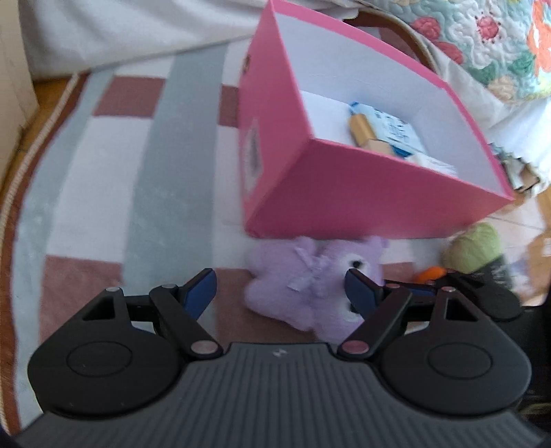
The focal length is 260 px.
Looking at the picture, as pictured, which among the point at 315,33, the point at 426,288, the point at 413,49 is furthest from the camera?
the point at 413,49

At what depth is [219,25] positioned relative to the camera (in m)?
0.25

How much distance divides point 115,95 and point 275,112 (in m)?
0.19

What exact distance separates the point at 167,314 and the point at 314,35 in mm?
287

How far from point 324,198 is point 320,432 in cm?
12.5

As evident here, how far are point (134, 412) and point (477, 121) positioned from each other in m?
0.56

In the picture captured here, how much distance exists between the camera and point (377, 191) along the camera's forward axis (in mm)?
145

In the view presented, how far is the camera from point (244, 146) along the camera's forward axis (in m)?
0.20

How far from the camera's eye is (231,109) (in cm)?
24.9

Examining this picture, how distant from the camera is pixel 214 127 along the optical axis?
0.23 metres

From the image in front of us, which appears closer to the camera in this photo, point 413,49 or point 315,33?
point 315,33

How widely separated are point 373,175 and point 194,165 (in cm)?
14.3

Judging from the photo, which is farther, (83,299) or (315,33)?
(315,33)

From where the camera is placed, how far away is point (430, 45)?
0.29 meters

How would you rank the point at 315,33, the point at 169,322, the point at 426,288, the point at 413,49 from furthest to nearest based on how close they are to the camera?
the point at 413,49 > the point at 315,33 > the point at 426,288 > the point at 169,322

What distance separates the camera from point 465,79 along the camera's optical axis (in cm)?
30.2

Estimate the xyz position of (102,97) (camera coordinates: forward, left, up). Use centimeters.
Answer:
(20.0, 18.1, 12.1)

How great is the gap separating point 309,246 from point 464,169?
0.862ft

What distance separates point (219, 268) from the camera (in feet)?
0.57

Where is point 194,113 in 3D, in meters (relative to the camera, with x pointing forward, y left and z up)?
(0.229, 0.082, 0.098)

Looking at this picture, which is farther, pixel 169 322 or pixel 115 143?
pixel 115 143

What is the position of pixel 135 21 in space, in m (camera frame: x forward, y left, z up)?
(0.190, 0.158, 0.213)

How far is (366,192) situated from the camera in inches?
5.71
